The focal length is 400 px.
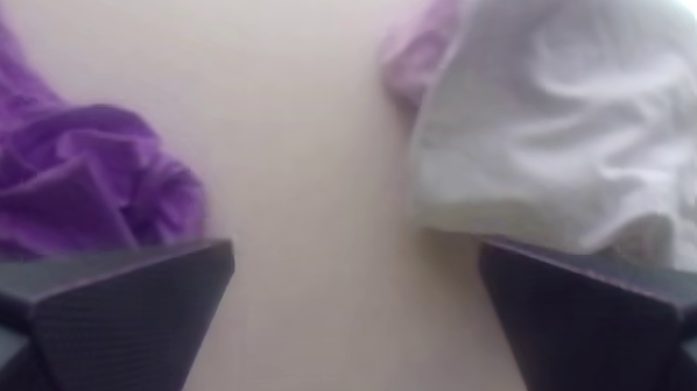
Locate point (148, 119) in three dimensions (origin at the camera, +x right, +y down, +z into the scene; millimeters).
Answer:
(-153, -54, 274)

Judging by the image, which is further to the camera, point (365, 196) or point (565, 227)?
point (365, 196)

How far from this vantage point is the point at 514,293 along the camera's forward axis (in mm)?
89

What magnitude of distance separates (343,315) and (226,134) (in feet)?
0.49

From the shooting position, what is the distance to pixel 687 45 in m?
0.18

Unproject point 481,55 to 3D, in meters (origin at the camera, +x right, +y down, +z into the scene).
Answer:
(0.070, -0.072, 0.191)

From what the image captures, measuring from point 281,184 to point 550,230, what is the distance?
17.4cm

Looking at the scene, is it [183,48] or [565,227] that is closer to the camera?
[565,227]

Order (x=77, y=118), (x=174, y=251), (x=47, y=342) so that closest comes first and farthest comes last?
(x=47, y=342) → (x=174, y=251) → (x=77, y=118)

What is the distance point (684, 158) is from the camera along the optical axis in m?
0.18

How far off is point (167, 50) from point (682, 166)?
38.2cm

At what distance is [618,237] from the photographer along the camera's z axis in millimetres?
172

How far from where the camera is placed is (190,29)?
11.44 inches

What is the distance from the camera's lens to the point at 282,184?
0.895 ft

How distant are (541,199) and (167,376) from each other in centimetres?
18.3

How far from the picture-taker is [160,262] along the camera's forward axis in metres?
0.07

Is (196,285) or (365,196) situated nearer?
(196,285)

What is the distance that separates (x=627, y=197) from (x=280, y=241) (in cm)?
21.3

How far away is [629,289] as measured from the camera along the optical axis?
1.97 inches

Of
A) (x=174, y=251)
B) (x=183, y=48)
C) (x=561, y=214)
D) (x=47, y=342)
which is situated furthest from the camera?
(x=183, y=48)

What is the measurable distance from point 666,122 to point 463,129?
0.13 m

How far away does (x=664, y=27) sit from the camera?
178 mm

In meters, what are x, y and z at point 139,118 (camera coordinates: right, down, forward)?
(-0.144, -0.049, 0.244)
